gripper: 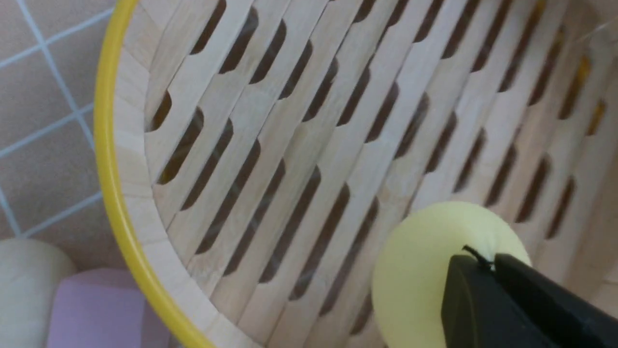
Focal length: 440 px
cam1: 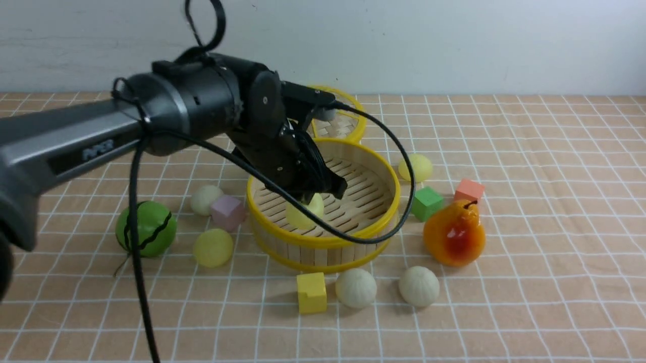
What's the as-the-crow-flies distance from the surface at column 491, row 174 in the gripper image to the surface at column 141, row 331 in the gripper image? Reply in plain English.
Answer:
roughly 15.4 centimeters
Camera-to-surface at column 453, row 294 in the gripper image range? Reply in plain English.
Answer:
Its depth is about 10.8 centimeters.
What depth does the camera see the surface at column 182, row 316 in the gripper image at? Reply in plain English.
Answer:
Roughly 14.2 centimeters.
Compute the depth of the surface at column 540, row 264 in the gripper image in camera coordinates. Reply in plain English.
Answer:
18.3 centimeters, roughly.
